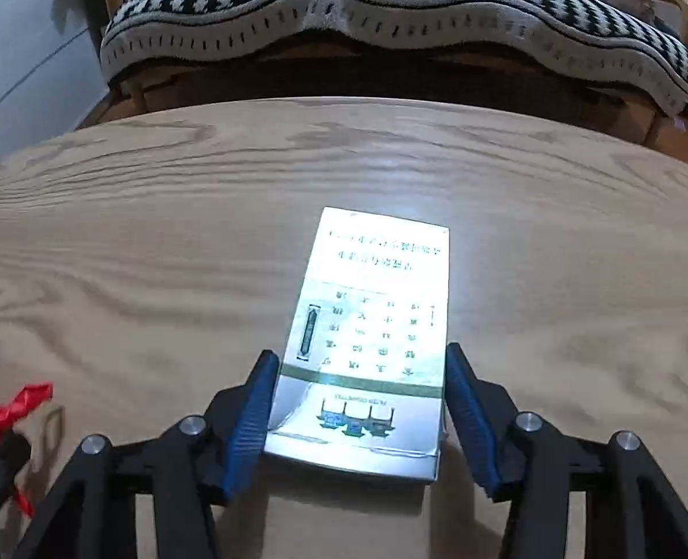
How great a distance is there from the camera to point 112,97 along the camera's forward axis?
117.0 centimetres

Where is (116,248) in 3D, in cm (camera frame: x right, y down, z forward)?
(-13.0, -1.6, 17.1)

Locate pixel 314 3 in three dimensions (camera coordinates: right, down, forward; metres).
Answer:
(-0.067, -0.556, 0.555)

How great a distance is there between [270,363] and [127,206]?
0.155 m

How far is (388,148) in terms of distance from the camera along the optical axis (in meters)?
0.202

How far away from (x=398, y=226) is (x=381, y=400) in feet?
0.232

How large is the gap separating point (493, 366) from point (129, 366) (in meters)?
0.155

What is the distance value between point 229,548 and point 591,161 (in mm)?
301

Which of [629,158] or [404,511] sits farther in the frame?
[629,158]

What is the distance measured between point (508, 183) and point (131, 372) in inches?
8.60

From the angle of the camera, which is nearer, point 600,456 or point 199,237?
point 600,456

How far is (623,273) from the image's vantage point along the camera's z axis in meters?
0.147

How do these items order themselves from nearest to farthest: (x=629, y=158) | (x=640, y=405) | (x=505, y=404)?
(x=505, y=404), (x=640, y=405), (x=629, y=158)

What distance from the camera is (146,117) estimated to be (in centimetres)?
24.9

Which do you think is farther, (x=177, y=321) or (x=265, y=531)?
(x=177, y=321)

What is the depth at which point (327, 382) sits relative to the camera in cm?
10.8

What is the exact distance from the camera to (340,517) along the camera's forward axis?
102 mm

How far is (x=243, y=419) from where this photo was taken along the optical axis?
0.085 m

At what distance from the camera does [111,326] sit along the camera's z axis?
0.145 m

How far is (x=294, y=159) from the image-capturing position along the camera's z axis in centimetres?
20.0

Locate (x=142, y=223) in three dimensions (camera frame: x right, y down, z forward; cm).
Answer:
(-11.7, -3.1, 18.0)

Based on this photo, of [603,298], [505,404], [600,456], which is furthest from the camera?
[603,298]

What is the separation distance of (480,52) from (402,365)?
0.766 metres
